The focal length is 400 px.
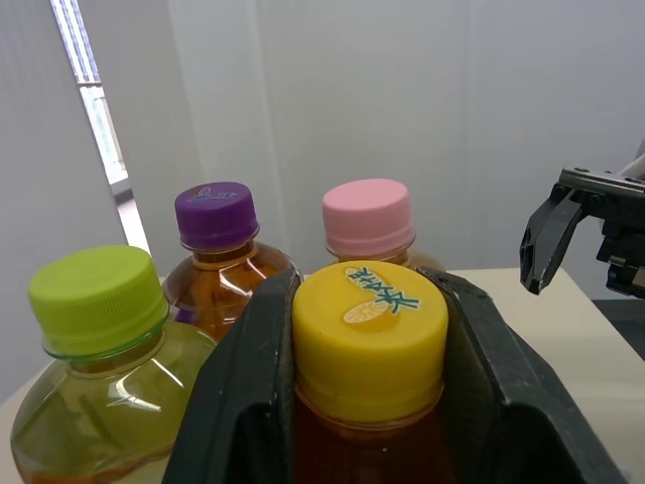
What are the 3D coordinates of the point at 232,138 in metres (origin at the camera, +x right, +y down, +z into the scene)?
(-0.194, -0.220, 0.844)

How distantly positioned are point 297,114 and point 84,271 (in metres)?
0.779

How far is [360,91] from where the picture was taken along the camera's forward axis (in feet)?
2.674

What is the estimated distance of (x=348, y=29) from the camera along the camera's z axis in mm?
790

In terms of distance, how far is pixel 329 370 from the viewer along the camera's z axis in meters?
0.069

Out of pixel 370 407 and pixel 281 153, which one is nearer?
pixel 370 407

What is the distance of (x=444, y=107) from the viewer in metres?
0.812

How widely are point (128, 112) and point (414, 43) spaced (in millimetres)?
593

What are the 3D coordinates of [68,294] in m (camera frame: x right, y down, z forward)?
(-0.062, 0.013, 0.095)

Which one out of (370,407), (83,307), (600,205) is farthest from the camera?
(600,205)

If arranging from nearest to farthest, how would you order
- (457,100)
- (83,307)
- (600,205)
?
(83,307) < (600,205) < (457,100)

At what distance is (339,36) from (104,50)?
0.456 meters

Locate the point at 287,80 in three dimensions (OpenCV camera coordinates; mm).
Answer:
(-74, -333, 816)

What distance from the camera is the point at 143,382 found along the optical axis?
10.7 cm

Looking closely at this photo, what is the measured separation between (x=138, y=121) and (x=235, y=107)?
0.650ft

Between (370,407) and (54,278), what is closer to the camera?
(370,407)

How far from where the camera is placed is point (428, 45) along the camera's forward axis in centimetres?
78.7

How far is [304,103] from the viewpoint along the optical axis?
2.713ft

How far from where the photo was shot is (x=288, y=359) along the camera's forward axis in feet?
0.233

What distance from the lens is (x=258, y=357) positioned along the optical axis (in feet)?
0.206

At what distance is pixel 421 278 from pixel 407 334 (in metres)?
0.018

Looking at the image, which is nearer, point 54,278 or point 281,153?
point 54,278

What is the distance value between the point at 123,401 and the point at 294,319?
62mm
